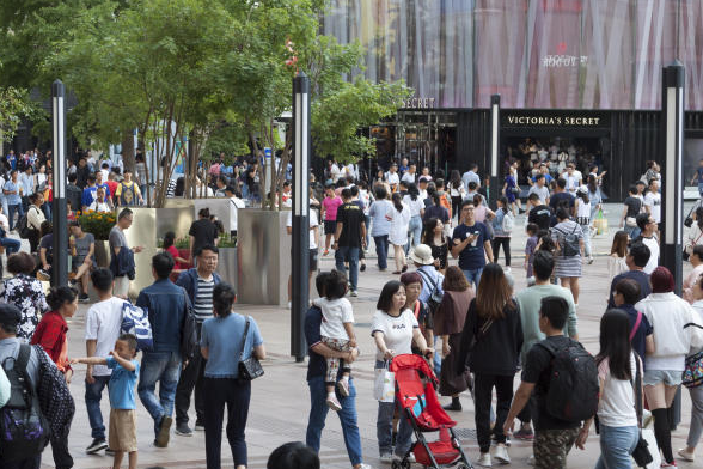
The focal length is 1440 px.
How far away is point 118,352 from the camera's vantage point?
10884 millimetres

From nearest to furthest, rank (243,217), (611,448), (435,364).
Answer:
(611,448) < (435,364) < (243,217)

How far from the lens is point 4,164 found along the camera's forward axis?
50.4m

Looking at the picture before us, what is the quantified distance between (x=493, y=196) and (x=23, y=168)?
2506cm

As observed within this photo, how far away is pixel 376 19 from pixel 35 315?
1611 inches

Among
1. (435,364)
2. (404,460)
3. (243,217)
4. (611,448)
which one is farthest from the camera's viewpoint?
(243,217)

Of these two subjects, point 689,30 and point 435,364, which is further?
point 689,30

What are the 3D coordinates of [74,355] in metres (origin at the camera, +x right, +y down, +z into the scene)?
(-3.37, 1.48, 17.42)

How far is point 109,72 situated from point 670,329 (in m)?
17.2

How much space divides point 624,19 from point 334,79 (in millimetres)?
25803

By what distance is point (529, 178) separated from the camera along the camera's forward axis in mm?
48074

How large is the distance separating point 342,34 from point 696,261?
39.0 m

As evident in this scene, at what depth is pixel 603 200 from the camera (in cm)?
4803

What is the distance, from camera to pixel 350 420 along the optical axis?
11123mm

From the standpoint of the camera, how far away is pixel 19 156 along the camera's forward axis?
59.5 metres

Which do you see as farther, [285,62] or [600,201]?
[600,201]

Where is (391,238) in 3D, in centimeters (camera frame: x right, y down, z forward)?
(75, 8, 2719)

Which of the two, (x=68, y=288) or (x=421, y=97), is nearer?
(x=68, y=288)

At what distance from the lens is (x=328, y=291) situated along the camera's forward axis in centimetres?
1097

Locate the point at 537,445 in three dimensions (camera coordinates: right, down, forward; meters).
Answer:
(1.18, 1.34, 9.21)

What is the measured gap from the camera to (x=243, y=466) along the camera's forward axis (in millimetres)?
10392

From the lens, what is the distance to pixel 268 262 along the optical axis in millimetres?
22664

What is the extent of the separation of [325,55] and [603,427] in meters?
15.9
